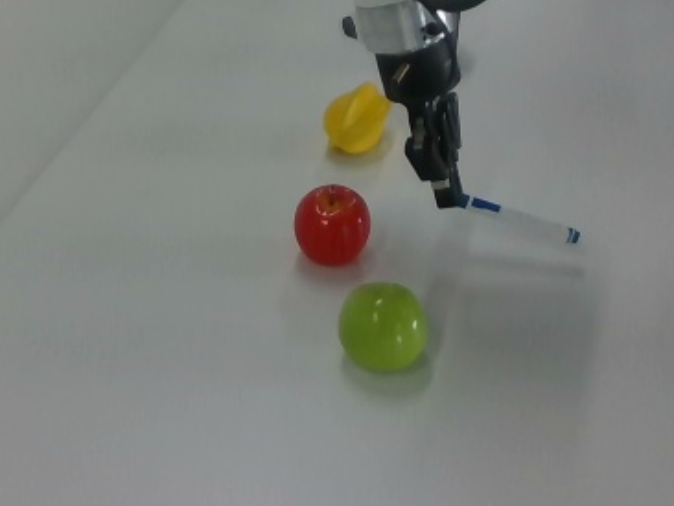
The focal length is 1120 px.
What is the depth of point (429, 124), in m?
1.071
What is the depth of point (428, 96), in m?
1.063
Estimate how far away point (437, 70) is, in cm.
105.4
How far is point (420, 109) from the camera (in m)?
1.070
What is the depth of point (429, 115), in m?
1.070
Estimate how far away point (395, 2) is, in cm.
102.1
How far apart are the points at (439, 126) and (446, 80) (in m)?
0.051
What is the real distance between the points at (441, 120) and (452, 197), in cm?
8.6
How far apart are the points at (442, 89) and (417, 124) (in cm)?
4.1
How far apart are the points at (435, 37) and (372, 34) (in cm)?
5.8
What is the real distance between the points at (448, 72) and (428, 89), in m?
0.025
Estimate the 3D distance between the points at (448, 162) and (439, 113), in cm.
5.2
